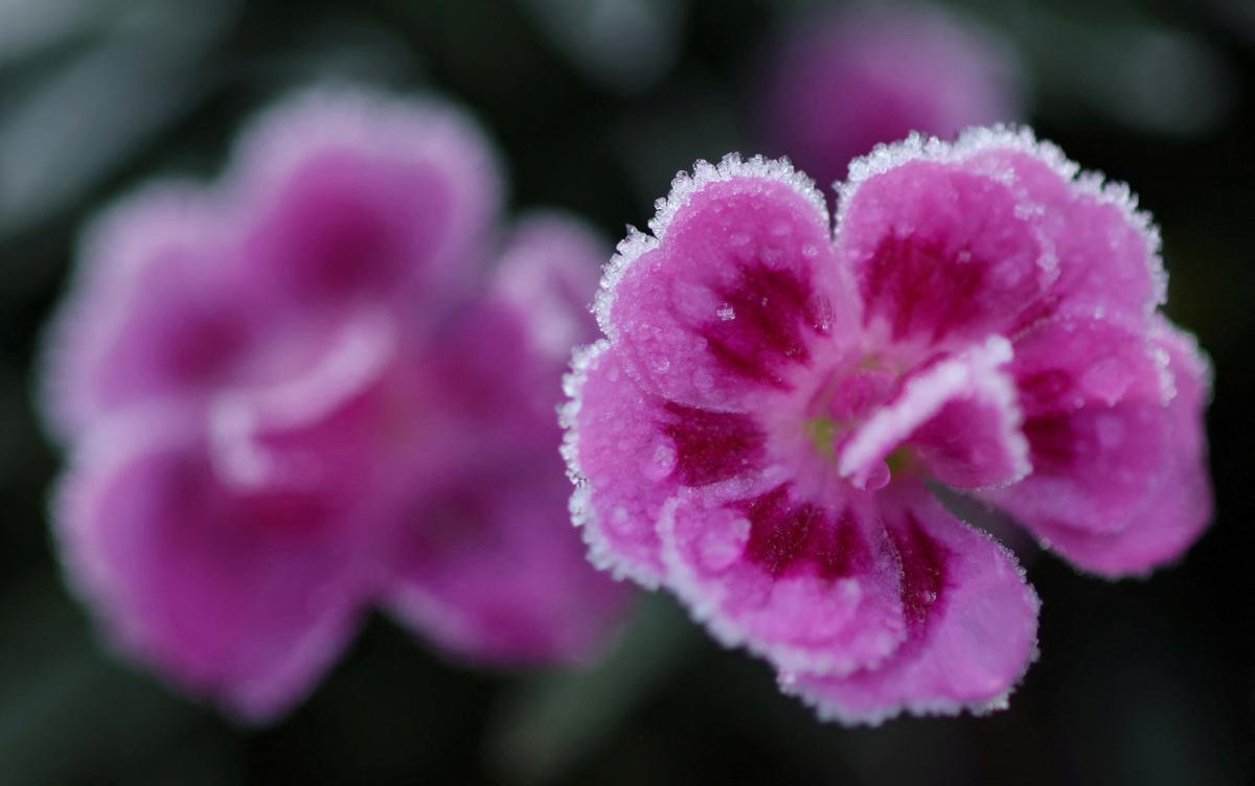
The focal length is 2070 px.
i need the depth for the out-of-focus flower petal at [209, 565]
10.4 cm
